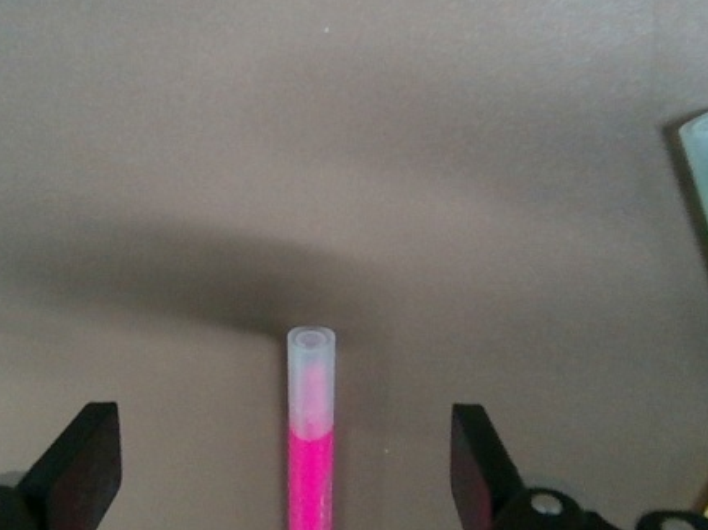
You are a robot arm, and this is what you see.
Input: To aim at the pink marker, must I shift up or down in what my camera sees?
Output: down
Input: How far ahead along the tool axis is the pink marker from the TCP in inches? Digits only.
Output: 2.0
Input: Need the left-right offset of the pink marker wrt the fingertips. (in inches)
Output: right 0.2
